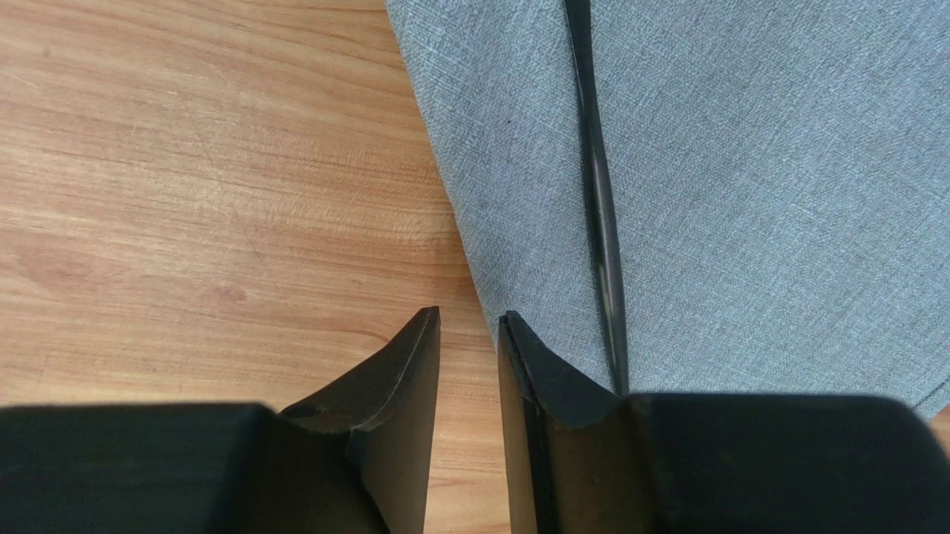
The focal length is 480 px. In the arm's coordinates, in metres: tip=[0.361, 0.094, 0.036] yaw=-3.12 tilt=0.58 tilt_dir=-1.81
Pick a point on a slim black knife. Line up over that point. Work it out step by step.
Slim black knife: pixel (600, 201)
Going straight down, the gripper lands at: (459, 298)
Offset right in the picture ≈ 0.048 m
Offset up in the picture ≈ 0.033 m
Picture right, in the arm's axes = (cos(yaw), sin(yaw)) = (cos(-3.12), sin(-3.12)) = (-1.000, -0.022)
Picture up, in the arm's axes = (-sin(yaw), cos(yaw)) = (0.022, -1.000)
Move = offset right * picture right + offset up * picture up = 0.048 * (-1.000, -0.022) + 0.033 * (0.022, -1.000) = (-0.047, -0.034) m
Target = tip + move = (0.361, 0.094) + (-0.047, -0.034) = (0.314, 0.060) m
Length of the move = sqrt((-0.047)^2 + (-0.034)^2) = 0.058 m
Lined up before moving (within 0.02 m)? 0.058 >= 0.02, so no
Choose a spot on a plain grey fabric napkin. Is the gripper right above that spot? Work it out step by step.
Plain grey fabric napkin: pixel (758, 223)
Going straight down, the gripper lands at: (459, 298)
Offset right in the picture ≈ 0.110 m
Offset up in the picture ≈ 0.022 m
Picture right, in the arm's axes = (cos(yaw), sin(yaw)) = (cos(-3.12), sin(-3.12)) = (-1.000, -0.022)
Picture up, in the arm's axes = (-sin(yaw), cos(yaw)) = (0.022, -1.000)
Move = offset right * picture right + offset up * picture up = 0.110 * (-1.000, -0.022) + 0.022 * (0.022, -1.000) = (-0.110, -0.024) m
Target = tip + move = (0.361, 0.094) + (-0.110, -0.024) = (0.251, 0.070) m
Length of the move = sqrt((-0.110)^2 + (-0.024)^2) = 0.113 m
Lined up (within 0.02 m)? 0.113 >= 0.02, so no
